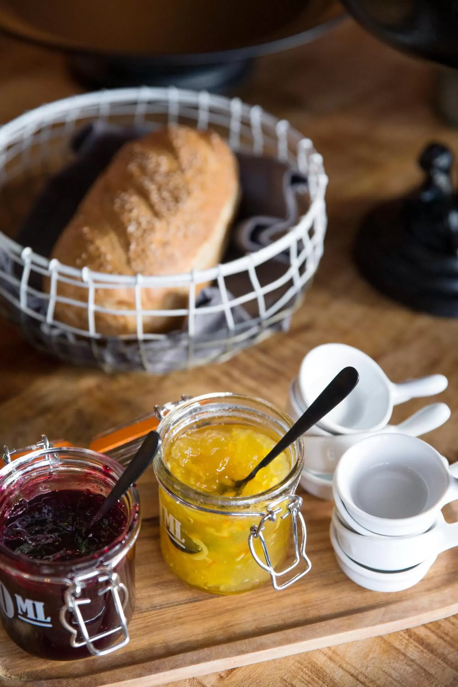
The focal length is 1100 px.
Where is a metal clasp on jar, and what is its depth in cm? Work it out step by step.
Position in the image: (297, 547)
Endpoints: (279, 591), (284, 497)
Span in pixels = √((284 − 279)² + (591 − 497)²) = 94 px
Actual span ≈ 5.2 cm
Depth = focal length × actual span / span in pixels = 1100 × 5.2 / 94 = 60.9 cm
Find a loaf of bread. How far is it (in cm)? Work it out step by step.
Position in the image: (151, 224)
Endpoints: (79, 328), (215, 134)
Span in pixels = √((215 − 79)² + (328 − 134)²) = 237 px
Actual span ≈ 17.5 cm
Depth = focal length × actual span / span in pixels = 1100 × 17.5 / 237 = 81.2 cm
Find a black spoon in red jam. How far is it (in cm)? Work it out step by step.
Position in the image: (129, 475)
Endpoints: (88, 530), (159, 435)
Span in pixels = √((159 − 88)² + (530 − 435)²) = 119 px
Actual span ≈ 6.3 cm
Depth = focal length × actual span / span in pixels = 1100 × 6.3 / 119 = 58.2 cm
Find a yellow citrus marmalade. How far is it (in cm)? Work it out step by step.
Position in the image: (218, 532)
Endpoints: (217, 593), (224, 425)
Span in pixels = √((224 − 217)² + (593 − 425)²) = 168 px
Actual span ≈ 9.7 cm
Depth = focal length × actual span / span in pixels = 1100 × 9.7 / 168 = 63.5 cm
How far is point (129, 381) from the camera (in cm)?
80.4
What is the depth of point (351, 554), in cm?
63.9
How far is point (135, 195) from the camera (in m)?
0.817
